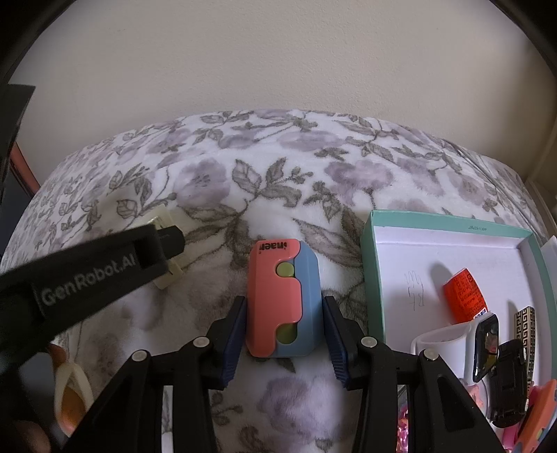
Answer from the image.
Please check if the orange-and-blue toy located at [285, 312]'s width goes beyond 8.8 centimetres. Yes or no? no
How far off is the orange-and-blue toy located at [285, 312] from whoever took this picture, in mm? I'd say 106 millimetres.
